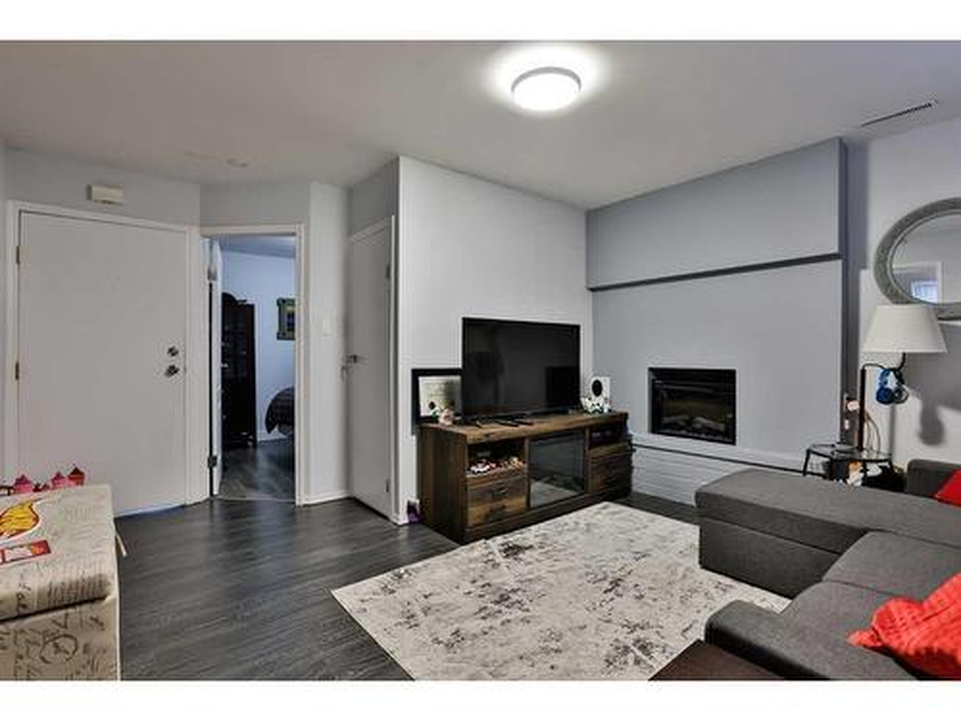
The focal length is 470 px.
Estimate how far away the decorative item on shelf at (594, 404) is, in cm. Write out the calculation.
Opposite edges: (581, 404), (611, 404)
Real span ≈ 24.3 cm
Span in pixels = 611 - 581 = 30 px
Depth = focal length × real span / span in pixels = 470 × 24.3 / 30 = 380.7 cm
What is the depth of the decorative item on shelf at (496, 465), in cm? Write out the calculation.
Opposite edges: (467, 472), (524, 463)
Real span ≈ 36.7 cm
Span in pixels = √((524 - 467)² + (472 - 463)²) = 58 px
Depth = focal length × real span / span in pixels = 470 × 36.7 / 58 = 297.4 cm
